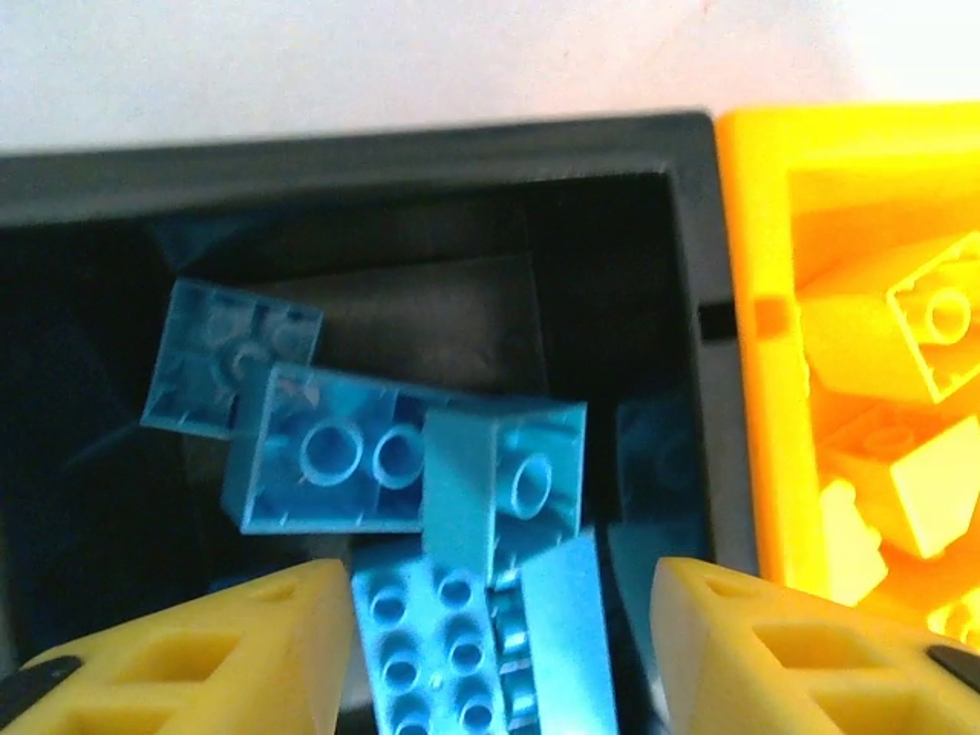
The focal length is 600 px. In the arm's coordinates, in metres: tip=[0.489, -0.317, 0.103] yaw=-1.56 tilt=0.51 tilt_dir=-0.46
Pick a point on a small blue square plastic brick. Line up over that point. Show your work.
Small blue square plastic brick: at (423, 619)
Spot straight below the gripper: (468, 545)
Gap right in the image ≈ -0.006 m
Gap up in the image ≈ -0.026 m
Image right, in the arm's axes = (cos(yaw), sin(yaw)) = (cos(-1.56), sin(-1.56)) = (0.011, -1.000)
Image up, in the arm's axes = (-sin(yaw), cos(yaw)) = (1.000, 0.011)
Move = gap right · image right + gap up · image up = -0.006 · (0.011, -1.000) + (-0.026) · (1.000, 0.011) = (-0.026, 0.006) m
New position = tip + move = (0.489, -0.317) + (-0.026, 0.006) = (0.463, -0.311) m
Distance to move = √((-0.026)² + 0.006²) = 0.027 m
Lined up before moving (within 0.02 m)? 0.027 ≥ 0.02, so no
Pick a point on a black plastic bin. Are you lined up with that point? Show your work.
Black plastic bin: at (525, 259)
Spot straight below the gripper: (468, 545)
Gap right in the image ≈ 0.026 m
Gap up in the image ≈ 0.065 m
Image right, in the arm's axes = (cos(yaw), sin(yaw)) = (cos(-1.56), sin(-1.56)) = (0.011, -1.000)
Image up, in the arm's axes = (-sin(yaw), cos(yaw)) = (1.000, 0.011)
Move = gap right · image right + gap up · image up = 0.026 · (0.011, -1.000) + 0.065 · (1.000, 0.011) = (0.065, -0.025) m
New position = tip + move = (0.489, -0.317) + (0.065, -0.025) = (0.554, -0.342) m
Distance to move = √(0.065² + (-0.025)²) = 0.070 m
Lined up (within 0.02 m)? 0.070 ≥ 0.02, so no
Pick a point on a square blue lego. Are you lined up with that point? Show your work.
Square blue lego: at (219, 329)
Spot straight below the gripper: (468, 545)
Gap right in the image ≈ -0.051 m
Gap up in the image ≈ 0.045 m
Image right, in the arm's axes = (cos(yaw), sin(yaw)) = (cos(-1.56), sin(-1.56)) = (0.011, -1.000)
Image up, in the arm's axes = (-sin(yaw), cos(yaw)) = (1.000, 0.011)
Move = gap right · image right + gap up · image up = -0.051 · (0.011, -1.000) + 0.045 · (1.000, 0.011) = (0.044, 0.051) m
New position = tip + move = (0.489, -0.317) + (0.044, 0.051) = (0.533, -0.266) m
Distance to move = √(0.044² + 0.051²) = 0.067 m
Lined up (within 0.02 m)? 0.067 ≥ 0.02, so no
